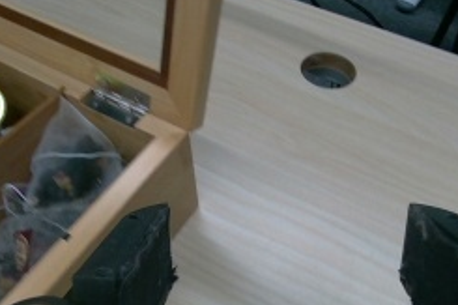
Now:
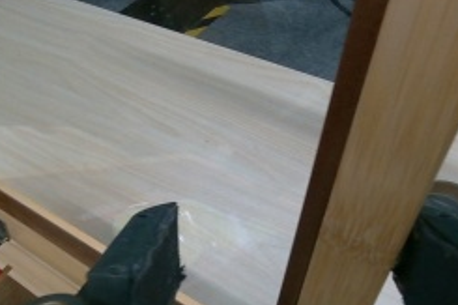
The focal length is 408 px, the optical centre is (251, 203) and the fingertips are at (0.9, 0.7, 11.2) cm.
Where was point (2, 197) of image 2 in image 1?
out of view
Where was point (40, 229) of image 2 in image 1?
[4, 14]
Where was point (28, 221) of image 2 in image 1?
out of view
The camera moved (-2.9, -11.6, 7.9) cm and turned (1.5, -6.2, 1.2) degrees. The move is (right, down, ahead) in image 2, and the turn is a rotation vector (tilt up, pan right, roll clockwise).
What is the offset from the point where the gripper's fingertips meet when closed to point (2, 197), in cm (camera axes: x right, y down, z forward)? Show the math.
In image 1: out of view, so can't triangulate
Depth ~ 19.2 cm
Right of the camera = (x - centre x) * depth / focal length = (2 - 251) * 19.2 / 408 = -11.7 cm
Down from the camera = (y - centre y) * depth / focal length = (197 - 203) * 19.2 / 408 = -0.3 cm
From the fingertips = (right, down, depth) - fingertips = (-11.7, -0.3, 19.2) - (0.9, 0.7, 11.2) = (-12.6, -1.0, 8.0) cm
Is that point where the fingertips would close? no
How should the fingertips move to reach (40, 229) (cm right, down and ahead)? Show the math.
In image 1: (4, 14)
Lens distortion: small
Without the rotation = (4, 14) rotated by (-1.5, 6.2, -1.2) degrees = (60, 41)
Parallax in y = 41 - 229 = -188 px
Pixels from centre = 41 - 203 = -162 px
Depth = (focal length * move down - pixels from centre * move ahead) / parallax = (408 * (-11.6) - (-162) * 7.9) / (-188) = (-4732.8 - (-1279.8)) / (-188) = -3453 / (-188) = 18.4 cm
Right of the camera = (x - centre x) * depth / focal length = (40 - 251) * 18.4 / 408 = -9.5 cm
Down from the camera = (y - centre y) * depth / focal length = (229 - 203) * 18.4 / 408 = 1.2 cm
From the fingertips = (right, down, depth) - fingertips = (-9.5, 1.2, 18.4) - (0.9, 0.7, 11.2) = (-10.4, 0.5, 7.2) cm
Is that point where the fingertips would close? no
